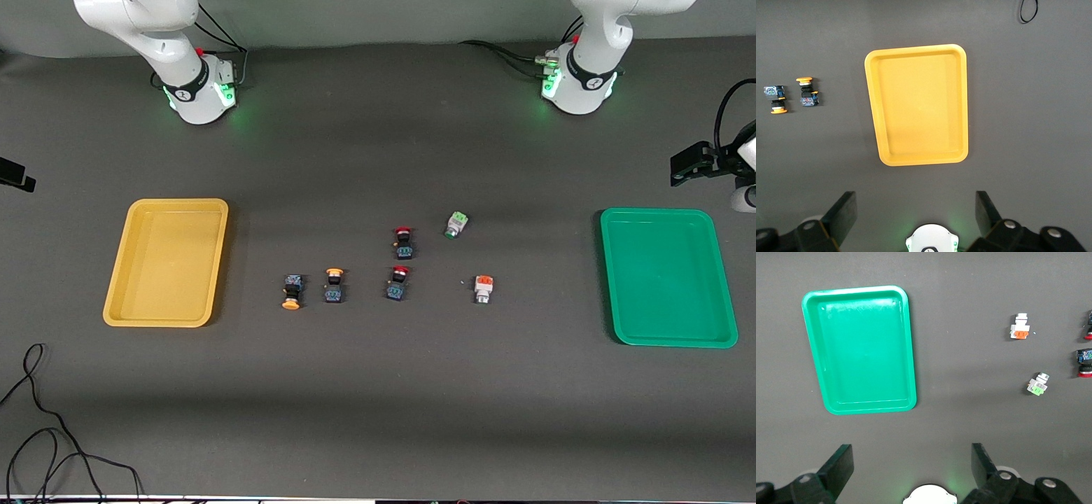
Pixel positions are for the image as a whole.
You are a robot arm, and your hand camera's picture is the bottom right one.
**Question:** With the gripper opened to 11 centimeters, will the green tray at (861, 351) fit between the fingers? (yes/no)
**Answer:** no

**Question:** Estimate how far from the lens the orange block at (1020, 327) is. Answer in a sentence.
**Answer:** The scene depth at the orange block at (1020, 327) is 51.4 centimeters.

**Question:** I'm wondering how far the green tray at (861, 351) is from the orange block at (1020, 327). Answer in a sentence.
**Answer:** A straight line from the orange block at (1020, 327) to the green tray at (861, 351) would be 42.4 centimeters long.

